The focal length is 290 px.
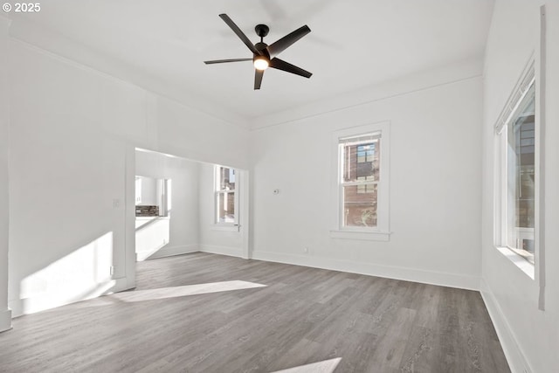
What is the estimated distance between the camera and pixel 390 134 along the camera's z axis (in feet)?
15.2

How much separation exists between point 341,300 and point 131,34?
13.2 ft

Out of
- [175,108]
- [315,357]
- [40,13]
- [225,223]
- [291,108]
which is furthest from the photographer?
[225,223]

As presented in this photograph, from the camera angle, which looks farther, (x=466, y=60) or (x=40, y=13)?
(x=466, y=60)

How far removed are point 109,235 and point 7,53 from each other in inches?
87.8

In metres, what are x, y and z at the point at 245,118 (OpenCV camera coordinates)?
(-0.74, -1.51, 6.33)

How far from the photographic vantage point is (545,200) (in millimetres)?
1388

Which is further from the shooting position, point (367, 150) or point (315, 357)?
point (367, 150)

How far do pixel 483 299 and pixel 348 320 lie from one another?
185 cm

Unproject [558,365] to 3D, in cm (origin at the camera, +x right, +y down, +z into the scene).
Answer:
(115, 74, 118)

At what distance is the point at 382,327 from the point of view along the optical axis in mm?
2719

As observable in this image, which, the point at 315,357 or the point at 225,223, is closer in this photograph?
the point at 315,357

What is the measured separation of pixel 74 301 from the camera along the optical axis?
343 cm

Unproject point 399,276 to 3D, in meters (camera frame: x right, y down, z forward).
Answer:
(1.86, 1.40, 4.44)

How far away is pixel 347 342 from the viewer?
2.42m

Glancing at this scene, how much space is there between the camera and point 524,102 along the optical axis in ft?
6.54

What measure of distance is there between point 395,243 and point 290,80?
10.1 feet

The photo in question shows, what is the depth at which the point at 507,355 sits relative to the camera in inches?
85.4

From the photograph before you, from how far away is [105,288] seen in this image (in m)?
3.73

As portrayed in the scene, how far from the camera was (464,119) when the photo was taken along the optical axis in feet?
13.2

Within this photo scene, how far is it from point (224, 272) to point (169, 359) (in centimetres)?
283

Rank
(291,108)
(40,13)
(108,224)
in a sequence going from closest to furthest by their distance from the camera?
1. (40,13)
2. (108,224)
3. (291,108)

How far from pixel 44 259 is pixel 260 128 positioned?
14.2ft
